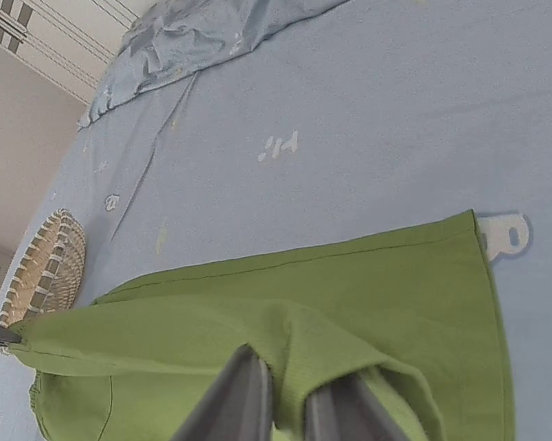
How far from the camera would you say the spot at (334, 6) is? ~415 mm.
How far from the camera would you say the spot at (250, 258) is? ~324 mm.
How far from the camera would you say the spot at (241, 23) is? ~515 mm.
